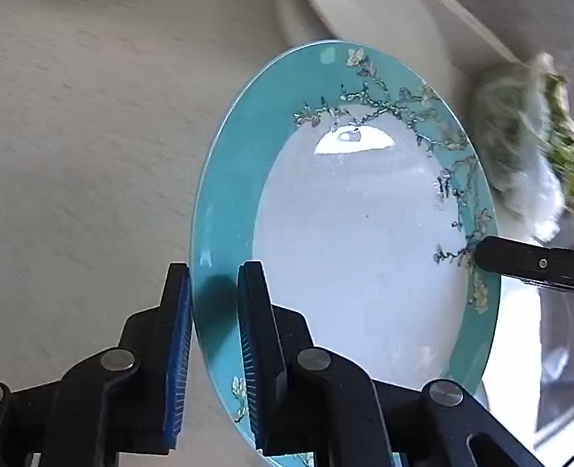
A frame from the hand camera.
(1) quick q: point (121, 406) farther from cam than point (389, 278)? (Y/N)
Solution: N
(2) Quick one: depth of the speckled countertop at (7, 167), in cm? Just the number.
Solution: 20.4
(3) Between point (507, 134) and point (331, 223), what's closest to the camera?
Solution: point (331, 223)
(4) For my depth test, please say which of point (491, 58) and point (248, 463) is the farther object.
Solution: point (491, 58)
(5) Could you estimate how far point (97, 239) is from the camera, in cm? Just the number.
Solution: 22.9
